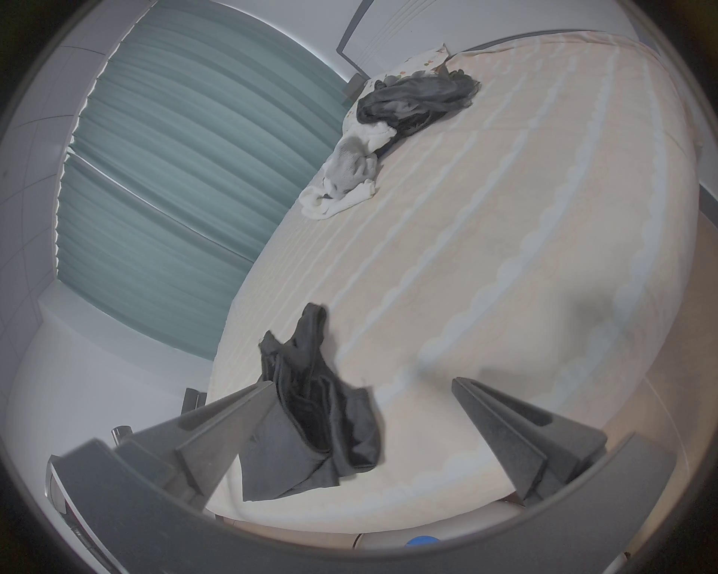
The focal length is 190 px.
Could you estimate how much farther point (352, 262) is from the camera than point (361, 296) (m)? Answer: 0.050 meters
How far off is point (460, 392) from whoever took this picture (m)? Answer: 0.082 meters
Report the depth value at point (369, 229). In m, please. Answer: 0.292 meters
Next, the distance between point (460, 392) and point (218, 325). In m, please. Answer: 2.473 meters
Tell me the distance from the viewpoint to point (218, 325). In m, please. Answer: 1.887 meters
